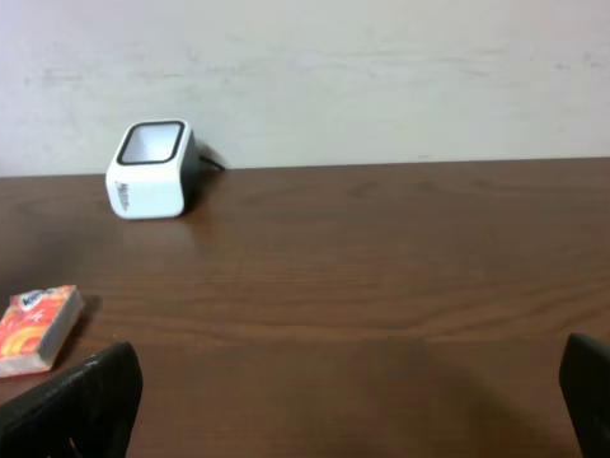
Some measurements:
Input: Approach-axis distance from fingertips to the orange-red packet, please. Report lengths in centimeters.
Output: 15.4 centimetres along the approach axis.
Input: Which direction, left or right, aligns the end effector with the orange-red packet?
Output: That's left.
